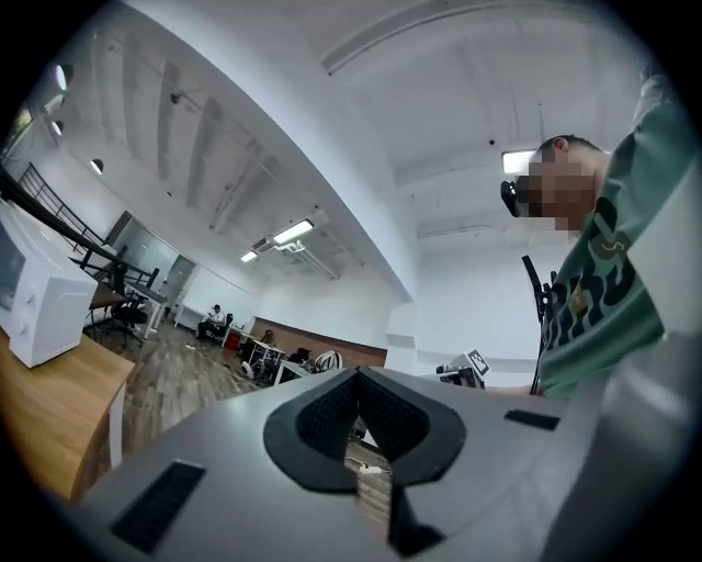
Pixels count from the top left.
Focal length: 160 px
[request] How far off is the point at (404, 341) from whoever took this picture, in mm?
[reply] That's 2227 mm.
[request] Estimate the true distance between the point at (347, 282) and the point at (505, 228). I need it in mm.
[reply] My estimate is 2994 mm.
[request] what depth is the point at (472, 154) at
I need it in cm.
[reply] 139.0 cm, roughly.
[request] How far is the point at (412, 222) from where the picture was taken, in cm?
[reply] That's 242.9 cm.
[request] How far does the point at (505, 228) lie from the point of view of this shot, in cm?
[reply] It's about 173.5 cm away.
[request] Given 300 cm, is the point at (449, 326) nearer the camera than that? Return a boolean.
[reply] True
